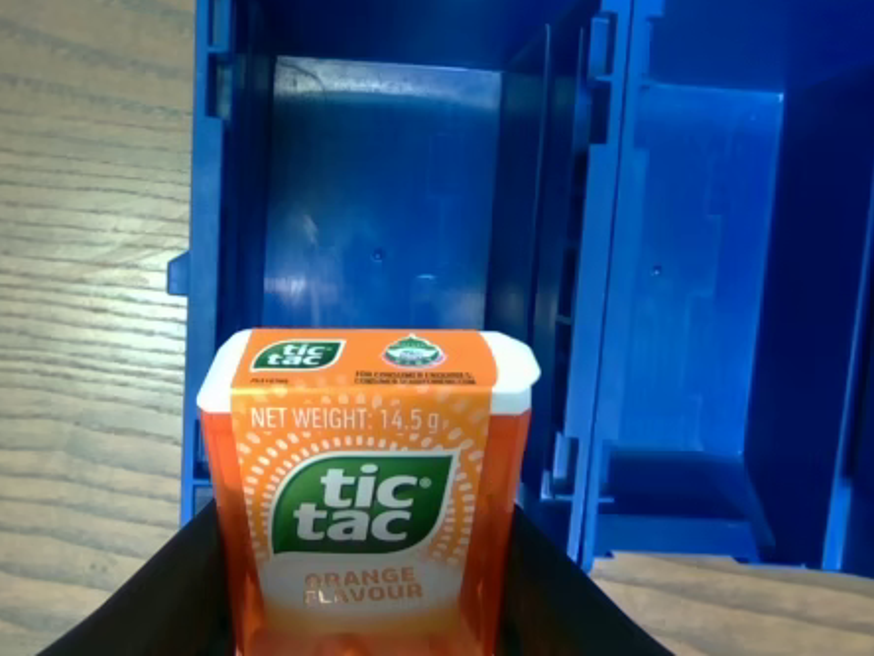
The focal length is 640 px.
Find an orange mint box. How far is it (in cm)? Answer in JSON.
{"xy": [363, 422], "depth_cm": 7.0}
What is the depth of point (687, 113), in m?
0.229
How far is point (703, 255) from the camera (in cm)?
23.3
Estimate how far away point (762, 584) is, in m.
0.246
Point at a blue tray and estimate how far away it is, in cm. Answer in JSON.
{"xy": [644, 166], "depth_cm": 14.8}
